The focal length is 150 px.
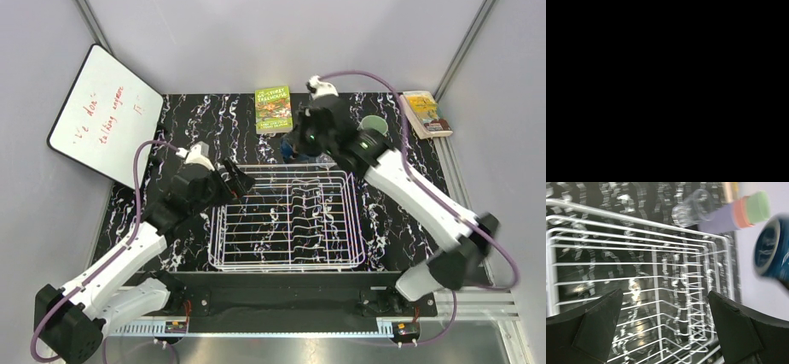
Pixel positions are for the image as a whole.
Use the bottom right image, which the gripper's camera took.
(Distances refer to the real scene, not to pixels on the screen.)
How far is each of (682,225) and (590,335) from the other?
0.43 m

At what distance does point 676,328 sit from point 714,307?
12.10 inches

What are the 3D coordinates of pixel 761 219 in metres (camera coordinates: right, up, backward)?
(0.245, 0.145, -0.382)

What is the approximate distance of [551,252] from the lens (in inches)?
9.46

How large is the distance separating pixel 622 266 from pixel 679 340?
261 mm

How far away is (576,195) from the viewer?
0.27 m

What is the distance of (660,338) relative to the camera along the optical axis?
37.3cm

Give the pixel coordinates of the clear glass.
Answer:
(694, 208)

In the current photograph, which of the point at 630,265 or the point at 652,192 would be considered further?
the point at 652,192

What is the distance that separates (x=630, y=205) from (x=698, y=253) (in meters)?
0.26

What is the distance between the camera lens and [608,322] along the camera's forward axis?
11.1 cm

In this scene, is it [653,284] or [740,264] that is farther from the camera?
[740,264]

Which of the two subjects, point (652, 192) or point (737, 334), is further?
point (652, 192)

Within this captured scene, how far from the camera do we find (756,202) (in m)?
0.37

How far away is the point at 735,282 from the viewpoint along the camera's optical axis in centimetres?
67.4

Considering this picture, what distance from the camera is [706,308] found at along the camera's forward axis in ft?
1.69

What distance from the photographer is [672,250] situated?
1.382 feet

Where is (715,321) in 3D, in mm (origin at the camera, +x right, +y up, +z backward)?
(41, -40, -127)
